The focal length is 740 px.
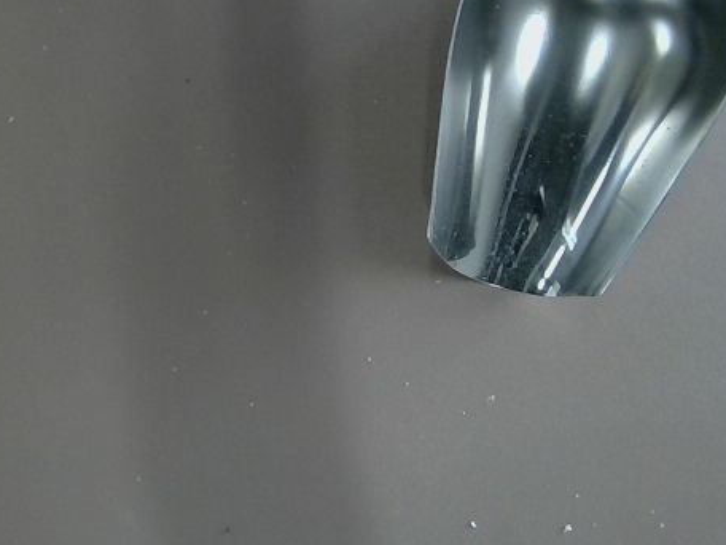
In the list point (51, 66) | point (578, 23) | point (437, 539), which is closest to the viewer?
point (578, 23)

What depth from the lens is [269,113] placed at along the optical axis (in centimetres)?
30.0

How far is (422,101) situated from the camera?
0.297 meters

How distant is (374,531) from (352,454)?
0.115ft

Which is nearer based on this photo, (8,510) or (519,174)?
(519,174)

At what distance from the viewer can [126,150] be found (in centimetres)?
30.5

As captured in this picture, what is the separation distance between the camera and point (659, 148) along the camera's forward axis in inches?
10.44

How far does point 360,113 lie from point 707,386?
18.0 centimetres

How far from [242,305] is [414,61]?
0.124 m

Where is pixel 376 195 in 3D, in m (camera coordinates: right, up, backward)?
(0.006, 0.032, -0.303)

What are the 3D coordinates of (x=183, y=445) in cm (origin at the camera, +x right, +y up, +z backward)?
(-7.8, -7.5, -32.2)

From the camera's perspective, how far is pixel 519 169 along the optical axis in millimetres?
276

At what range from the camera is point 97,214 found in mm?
310

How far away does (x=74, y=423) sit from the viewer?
32.3 centimetres

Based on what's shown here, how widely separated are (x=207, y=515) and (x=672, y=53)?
26.3cm

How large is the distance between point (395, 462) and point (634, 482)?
9.9 cm

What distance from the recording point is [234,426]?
1.049 feet

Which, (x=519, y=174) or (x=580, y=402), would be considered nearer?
(x=519, y=174)

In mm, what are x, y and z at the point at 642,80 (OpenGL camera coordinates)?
(99, 68, -262)

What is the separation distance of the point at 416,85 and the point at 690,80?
0.329 feet

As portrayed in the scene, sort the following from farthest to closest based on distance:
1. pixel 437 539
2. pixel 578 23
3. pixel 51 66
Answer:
1. pixel 437 539
2. pixel 51 66
3. pixel 578 23

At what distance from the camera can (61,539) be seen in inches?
13.04

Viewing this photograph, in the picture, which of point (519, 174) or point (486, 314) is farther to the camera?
point (486, 314)
